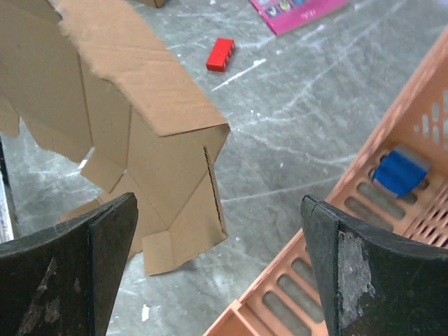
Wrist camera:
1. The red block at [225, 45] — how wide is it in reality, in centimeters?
3.2cm
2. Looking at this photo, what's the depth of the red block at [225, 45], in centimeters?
43.6cm
